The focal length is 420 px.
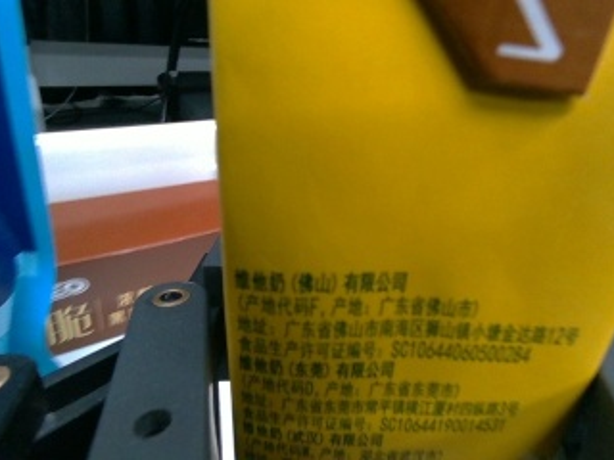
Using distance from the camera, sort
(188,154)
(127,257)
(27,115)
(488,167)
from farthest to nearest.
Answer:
(188,154), (127,257), (27,115), (488,167)

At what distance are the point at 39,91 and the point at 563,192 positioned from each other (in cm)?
176.7

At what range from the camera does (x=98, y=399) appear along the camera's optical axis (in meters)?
0.070

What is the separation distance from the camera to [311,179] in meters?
0.046

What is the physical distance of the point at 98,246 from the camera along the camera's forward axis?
0.186 m

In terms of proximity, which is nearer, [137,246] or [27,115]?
[27,115]

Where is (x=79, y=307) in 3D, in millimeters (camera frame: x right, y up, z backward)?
(-99, -34, -188)

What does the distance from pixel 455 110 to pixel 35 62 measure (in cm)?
170.3

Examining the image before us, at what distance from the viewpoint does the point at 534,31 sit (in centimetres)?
3.6

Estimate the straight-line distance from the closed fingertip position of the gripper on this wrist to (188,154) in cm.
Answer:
16.6

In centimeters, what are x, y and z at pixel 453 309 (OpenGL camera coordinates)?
(1.9, -1.0, -5.2)

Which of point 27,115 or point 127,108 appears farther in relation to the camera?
point 127,108

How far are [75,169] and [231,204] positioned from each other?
0.198 m

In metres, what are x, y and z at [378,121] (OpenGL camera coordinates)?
(0.007, 0.011, -0.043)

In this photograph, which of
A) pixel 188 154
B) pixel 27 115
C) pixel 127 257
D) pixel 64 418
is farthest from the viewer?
pixel 188 154

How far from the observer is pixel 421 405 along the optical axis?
0.198 feet

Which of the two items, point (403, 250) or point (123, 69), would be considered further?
point (123, 69)

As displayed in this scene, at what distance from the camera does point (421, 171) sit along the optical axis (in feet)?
0.147

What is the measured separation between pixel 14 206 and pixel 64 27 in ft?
5.225

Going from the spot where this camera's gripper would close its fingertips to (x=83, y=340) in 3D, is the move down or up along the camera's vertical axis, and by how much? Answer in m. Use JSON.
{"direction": "down", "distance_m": 0.044}

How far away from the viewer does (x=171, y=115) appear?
106.6 centimetres

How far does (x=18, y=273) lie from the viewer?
0.133 metres

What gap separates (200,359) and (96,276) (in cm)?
14.1

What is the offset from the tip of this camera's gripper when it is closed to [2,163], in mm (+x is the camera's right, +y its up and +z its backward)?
(-96, 25, -1)

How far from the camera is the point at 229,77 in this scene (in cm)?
4.2

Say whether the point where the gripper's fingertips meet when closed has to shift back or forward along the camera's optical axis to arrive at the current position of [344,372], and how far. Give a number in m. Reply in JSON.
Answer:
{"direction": "back", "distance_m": 0.055}

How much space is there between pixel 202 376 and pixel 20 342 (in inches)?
4.22
